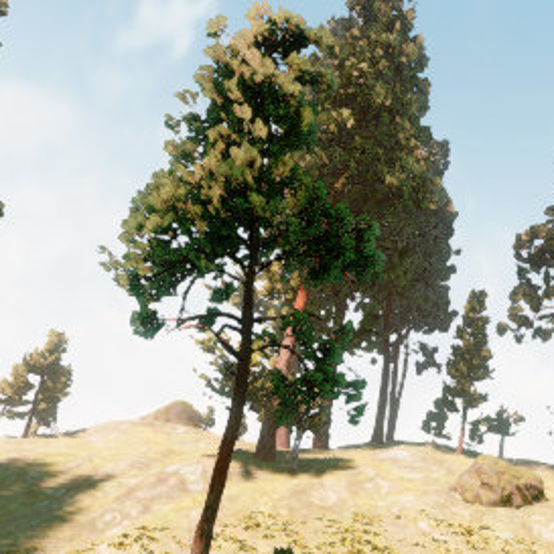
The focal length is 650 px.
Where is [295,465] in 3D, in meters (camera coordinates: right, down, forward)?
(1.72, 13.56, 46.37)

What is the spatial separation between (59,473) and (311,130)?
35.3m

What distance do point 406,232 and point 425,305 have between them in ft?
30.6

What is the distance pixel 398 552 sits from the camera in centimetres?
3231

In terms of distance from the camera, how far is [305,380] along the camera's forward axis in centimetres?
2072

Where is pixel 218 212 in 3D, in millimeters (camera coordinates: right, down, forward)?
(-1459, -1834, 19691)

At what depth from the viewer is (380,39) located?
60.5 meters

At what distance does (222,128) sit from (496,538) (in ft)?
86.6

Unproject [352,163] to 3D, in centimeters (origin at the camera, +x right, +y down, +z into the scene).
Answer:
(681, -942, 5473)

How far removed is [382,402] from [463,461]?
12.8 meters

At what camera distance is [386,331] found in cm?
5881

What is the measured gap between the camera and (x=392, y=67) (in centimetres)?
6169

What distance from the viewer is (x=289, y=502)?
3949 centimetres

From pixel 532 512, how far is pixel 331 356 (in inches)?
998

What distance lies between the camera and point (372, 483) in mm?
41994

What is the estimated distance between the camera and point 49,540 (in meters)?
36.5

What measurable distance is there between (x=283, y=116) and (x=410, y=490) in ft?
90.0

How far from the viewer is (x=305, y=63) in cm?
2520
